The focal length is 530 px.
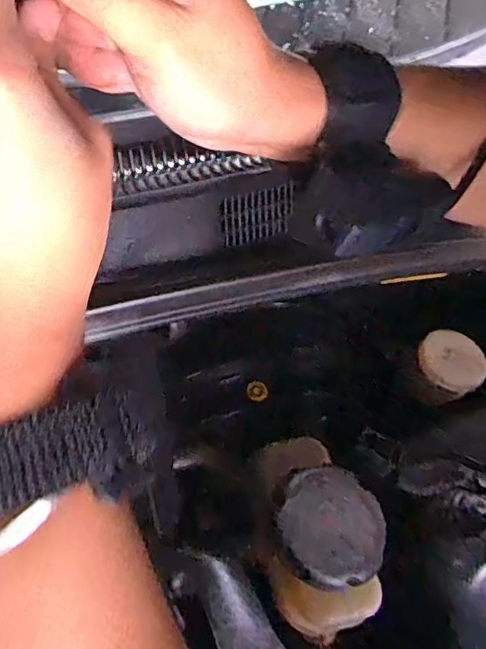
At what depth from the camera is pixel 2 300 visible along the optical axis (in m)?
0.14

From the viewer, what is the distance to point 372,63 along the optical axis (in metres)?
0.22

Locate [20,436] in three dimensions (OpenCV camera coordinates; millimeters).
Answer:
(-58, 26, 134)

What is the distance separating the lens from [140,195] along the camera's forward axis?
1.045 ft

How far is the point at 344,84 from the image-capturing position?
214mm

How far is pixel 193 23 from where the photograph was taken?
0.16 m

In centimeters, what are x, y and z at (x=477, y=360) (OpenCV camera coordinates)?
(16.7, 1.4, 46.4)

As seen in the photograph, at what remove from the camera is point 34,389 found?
0.14 m

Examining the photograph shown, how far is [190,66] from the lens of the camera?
0.16m

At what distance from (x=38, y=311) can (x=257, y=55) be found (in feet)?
0.40

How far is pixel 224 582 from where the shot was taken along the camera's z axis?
332 millimetres

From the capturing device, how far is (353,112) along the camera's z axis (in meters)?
0.22

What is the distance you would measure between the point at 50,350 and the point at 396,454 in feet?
1.12

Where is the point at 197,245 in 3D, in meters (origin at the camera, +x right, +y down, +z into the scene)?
(-0.035, -0.058, 0.347)
